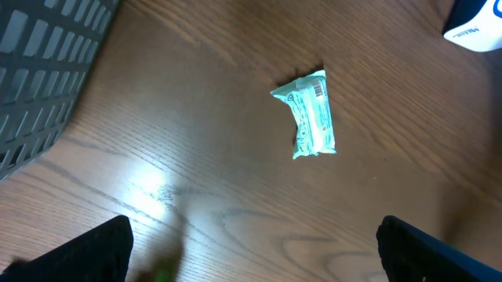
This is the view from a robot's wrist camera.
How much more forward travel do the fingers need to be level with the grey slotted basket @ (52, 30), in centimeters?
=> 13.7cm
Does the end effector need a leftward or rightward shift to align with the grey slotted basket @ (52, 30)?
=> left
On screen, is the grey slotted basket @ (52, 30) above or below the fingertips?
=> above
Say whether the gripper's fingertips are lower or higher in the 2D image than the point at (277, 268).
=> higher
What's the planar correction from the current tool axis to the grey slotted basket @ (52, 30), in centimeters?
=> left by 15.1cm, up by 6.4cm
